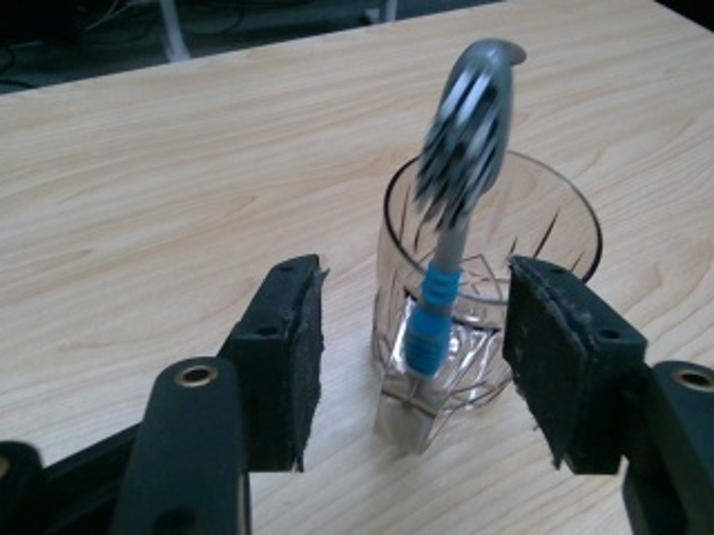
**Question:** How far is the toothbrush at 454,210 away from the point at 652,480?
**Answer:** About 5.0 centimetres.

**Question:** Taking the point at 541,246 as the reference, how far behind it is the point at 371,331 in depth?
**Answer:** By about 4.7 centimetres.

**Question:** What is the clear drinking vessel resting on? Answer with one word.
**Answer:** Table

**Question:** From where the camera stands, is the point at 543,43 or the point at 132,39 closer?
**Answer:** Closer: the point at 543,43

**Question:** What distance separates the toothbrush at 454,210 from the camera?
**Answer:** 8.4 centimetres from the camera.

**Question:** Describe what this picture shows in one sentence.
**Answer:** A black two-fingered gripper is positioned around a clear glass holding a toothbrush with grey bristles and a blue band, on a light wood-grain table.

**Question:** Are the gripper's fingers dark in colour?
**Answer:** Yes, they are dark.

